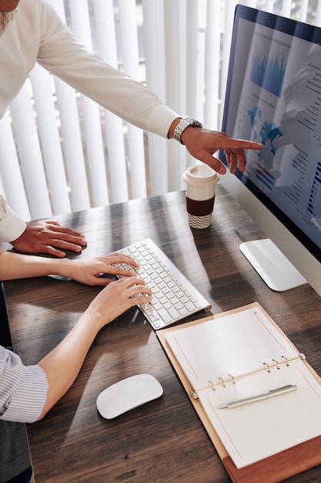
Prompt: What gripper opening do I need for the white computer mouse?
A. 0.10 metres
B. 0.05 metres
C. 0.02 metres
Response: B

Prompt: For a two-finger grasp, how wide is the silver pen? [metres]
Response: 0.01 metres

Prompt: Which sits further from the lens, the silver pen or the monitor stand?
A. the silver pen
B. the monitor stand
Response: B

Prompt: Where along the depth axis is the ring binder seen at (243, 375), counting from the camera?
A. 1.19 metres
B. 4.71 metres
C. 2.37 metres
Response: A

